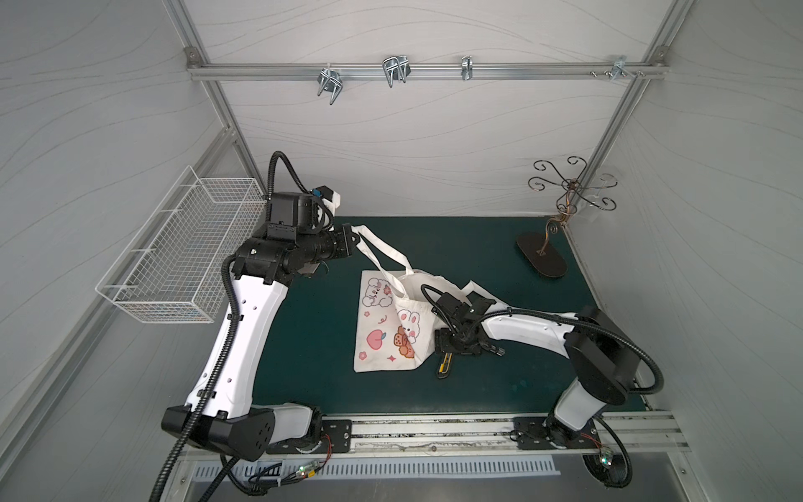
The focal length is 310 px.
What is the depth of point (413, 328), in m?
0.83
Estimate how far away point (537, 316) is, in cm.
55.7
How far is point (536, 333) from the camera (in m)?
0.53
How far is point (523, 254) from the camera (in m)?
1.11
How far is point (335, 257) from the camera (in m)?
0.61
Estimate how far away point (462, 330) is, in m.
0.65
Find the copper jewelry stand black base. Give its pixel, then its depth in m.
(532, 246), 1.111 m
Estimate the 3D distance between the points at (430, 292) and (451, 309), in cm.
11.6
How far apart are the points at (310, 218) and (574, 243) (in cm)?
109.1
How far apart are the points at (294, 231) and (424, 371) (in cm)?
55.9
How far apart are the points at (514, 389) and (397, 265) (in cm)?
46.1
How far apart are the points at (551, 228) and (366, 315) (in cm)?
67.2
